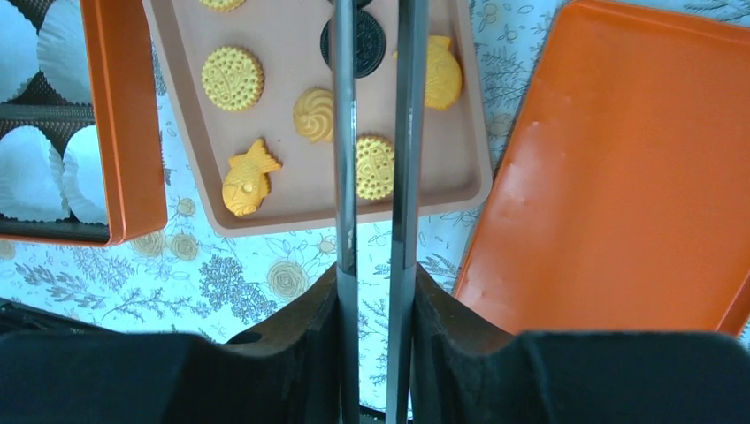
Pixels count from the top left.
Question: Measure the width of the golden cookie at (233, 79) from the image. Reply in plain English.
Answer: It's about 1.9 inches across.

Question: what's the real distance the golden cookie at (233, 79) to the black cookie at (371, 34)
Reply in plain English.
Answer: Roughly 4.4 inches in a straight line.

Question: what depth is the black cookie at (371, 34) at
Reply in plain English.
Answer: I'd say 10.4 inches.

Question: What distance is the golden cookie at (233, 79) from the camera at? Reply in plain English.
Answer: Estimated at 11.4 inches.

